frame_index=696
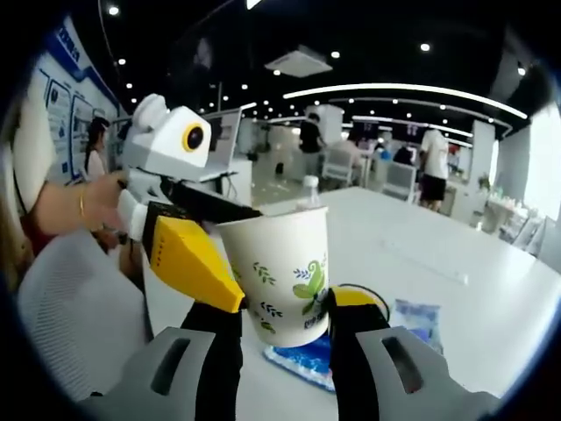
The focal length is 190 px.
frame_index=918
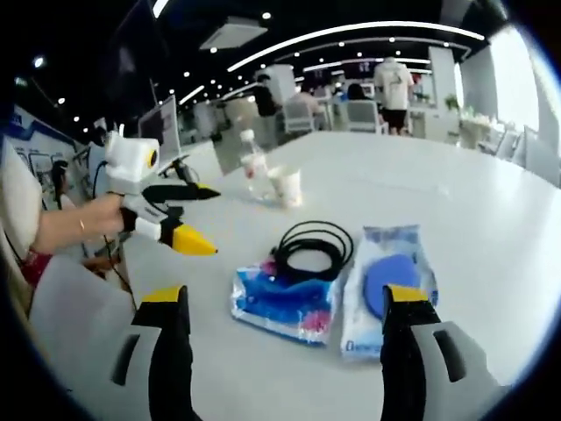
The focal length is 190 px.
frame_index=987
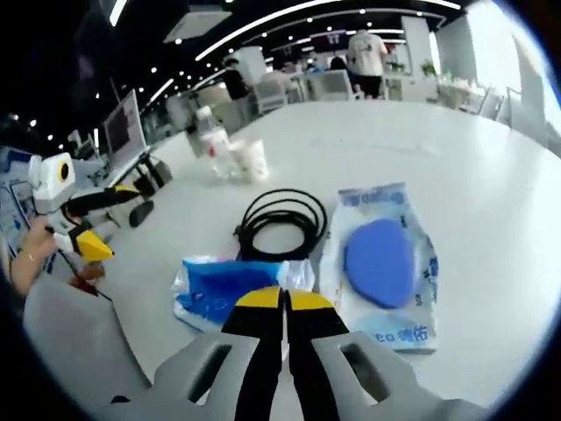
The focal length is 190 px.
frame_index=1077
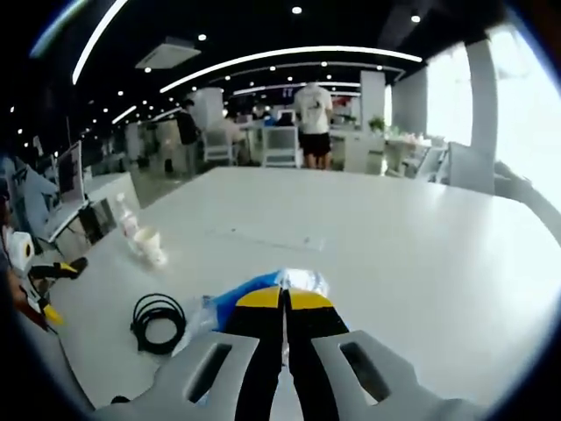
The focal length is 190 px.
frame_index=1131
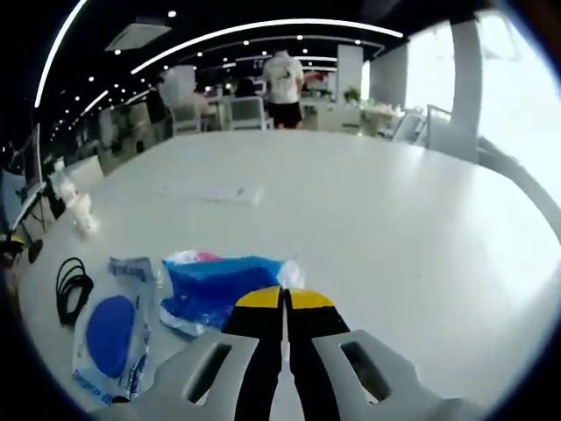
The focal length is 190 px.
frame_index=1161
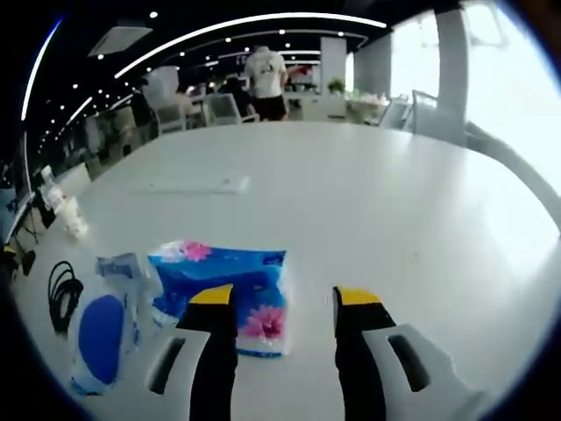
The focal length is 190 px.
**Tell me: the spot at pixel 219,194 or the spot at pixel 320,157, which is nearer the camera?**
spot at pixel 219,194

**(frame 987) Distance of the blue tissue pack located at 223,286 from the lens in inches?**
6.2

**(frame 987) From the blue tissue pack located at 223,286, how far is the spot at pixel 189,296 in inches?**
1.9

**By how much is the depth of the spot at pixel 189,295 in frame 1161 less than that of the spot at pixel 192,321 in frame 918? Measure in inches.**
2.8

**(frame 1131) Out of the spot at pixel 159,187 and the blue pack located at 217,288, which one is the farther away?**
spot at pixel 159,187

